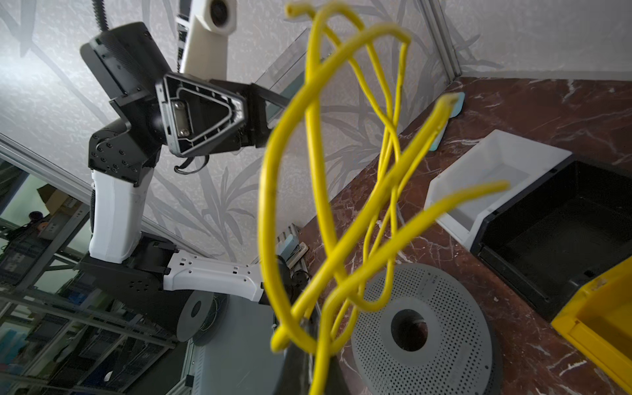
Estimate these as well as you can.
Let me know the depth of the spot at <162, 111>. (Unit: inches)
8.1 in

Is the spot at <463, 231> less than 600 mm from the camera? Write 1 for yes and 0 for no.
1

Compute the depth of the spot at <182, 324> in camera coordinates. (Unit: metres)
0.816 m

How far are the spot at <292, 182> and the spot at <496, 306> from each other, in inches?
23.6 in

